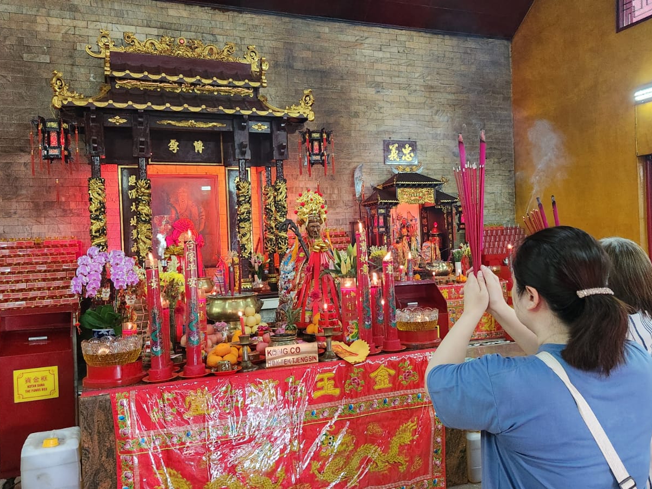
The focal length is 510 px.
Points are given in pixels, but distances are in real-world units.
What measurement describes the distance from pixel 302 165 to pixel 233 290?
132 inches

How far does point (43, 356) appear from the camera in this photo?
2.74 m

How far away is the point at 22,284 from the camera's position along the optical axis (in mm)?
6592

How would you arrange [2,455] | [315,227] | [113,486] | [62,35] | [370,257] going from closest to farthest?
1. [113,486]
2. [2,455]
3. [315,227]
4. [370,257]
5. [62,35]

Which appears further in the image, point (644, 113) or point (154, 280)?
point (644, 113)

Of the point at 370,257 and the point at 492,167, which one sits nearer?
the point at 370,257

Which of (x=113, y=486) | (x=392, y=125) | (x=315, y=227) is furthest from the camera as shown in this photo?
(x=392, y=125)

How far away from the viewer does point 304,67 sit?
8.92m

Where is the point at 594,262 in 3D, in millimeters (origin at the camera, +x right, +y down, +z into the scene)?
(552, 37, 1012)

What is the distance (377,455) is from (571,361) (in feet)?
5.69

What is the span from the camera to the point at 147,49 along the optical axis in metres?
7.37

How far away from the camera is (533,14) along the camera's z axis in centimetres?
940

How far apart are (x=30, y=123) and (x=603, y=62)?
338 inches

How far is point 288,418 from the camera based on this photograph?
7.74ft

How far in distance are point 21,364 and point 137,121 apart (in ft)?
14.7

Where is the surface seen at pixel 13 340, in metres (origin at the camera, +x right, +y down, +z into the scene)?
(-1.68, 0.52, 2.86)

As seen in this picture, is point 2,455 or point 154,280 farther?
point 2,455

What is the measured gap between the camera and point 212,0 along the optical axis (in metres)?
8.43

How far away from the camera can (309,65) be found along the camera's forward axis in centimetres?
895

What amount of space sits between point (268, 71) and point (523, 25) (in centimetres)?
512

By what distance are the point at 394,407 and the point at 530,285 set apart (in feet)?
5.43

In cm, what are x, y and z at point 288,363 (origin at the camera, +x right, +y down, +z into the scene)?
(-17, 56, 241)

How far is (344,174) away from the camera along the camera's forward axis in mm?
9114
